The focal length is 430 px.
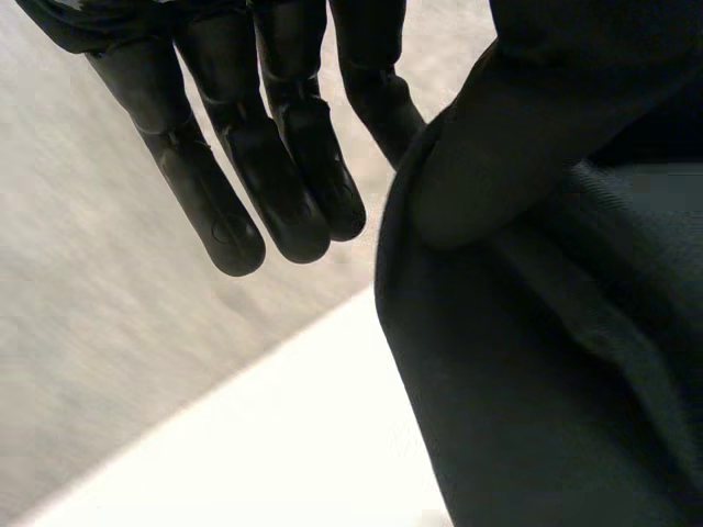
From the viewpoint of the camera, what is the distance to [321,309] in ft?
2.31

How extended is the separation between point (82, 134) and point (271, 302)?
1.100ft

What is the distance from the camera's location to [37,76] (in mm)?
521

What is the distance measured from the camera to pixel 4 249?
1.667 feet

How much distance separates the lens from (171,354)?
0.60 m

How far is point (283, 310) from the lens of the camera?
26.51 inches

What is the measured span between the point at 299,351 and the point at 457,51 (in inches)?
25.50

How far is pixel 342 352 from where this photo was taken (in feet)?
1.77

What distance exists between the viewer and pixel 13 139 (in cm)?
51.1

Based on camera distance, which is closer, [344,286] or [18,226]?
[18,226]

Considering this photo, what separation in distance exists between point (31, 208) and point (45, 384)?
8.59 inches

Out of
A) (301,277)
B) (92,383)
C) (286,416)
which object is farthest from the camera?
(301,277)

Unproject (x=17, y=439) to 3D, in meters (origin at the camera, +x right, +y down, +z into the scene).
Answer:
(-0.405, 0.209, 0.516)

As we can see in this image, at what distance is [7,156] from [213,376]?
37.6 cm

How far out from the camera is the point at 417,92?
790mm

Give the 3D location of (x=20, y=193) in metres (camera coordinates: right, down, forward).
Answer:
(-0.400, -0.089, 0.514)

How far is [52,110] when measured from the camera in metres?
0.53

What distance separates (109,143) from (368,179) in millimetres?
391

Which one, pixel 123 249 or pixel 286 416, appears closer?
pixel 286 416

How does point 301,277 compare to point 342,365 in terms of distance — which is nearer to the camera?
point 342,365

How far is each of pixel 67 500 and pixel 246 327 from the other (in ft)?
0.98

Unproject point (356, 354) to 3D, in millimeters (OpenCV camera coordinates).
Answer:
(5, 104, 519)

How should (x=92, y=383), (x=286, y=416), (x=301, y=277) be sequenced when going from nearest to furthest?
1. (x=286, y=416)
2. (x=92, y=383)
3. (x=301, y=277)
